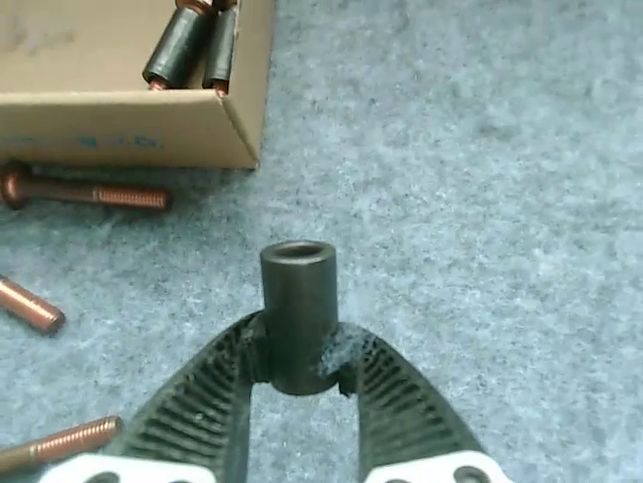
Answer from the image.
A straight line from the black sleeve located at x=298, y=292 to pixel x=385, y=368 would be 27 mm long.
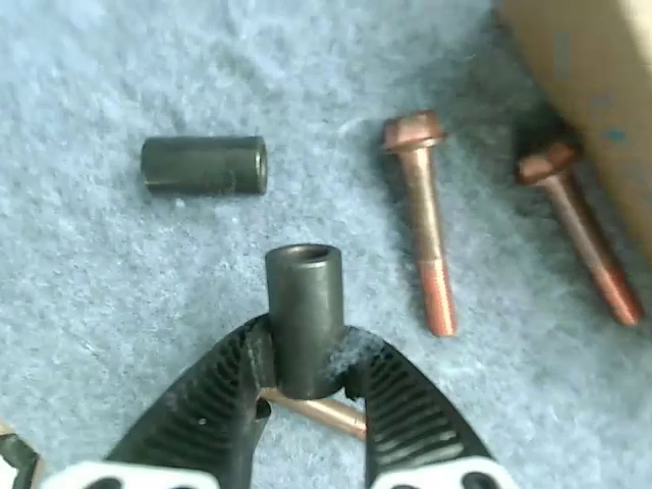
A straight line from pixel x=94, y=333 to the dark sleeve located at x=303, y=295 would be 97 mm long.
